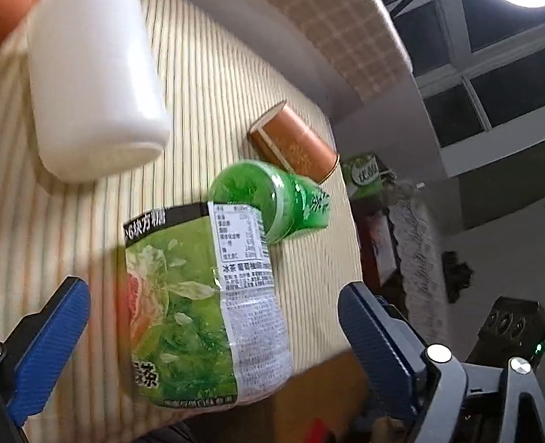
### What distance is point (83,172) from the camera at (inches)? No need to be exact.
6 in

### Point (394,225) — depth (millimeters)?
1238 mm

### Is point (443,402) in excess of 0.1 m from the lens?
No

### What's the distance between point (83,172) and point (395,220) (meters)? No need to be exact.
1.23 m

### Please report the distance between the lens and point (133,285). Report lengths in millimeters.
153 mm

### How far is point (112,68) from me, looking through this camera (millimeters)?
127 mm

